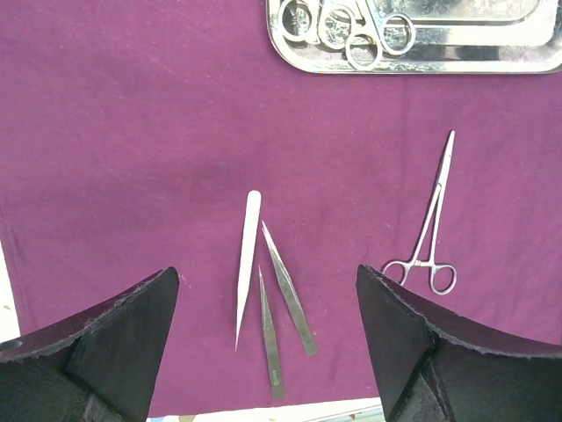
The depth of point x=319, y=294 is 11.5 inches.
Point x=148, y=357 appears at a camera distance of 4.4 inches.
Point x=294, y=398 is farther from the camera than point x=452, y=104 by 1.9 inches.
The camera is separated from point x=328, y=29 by 9.5 inches.
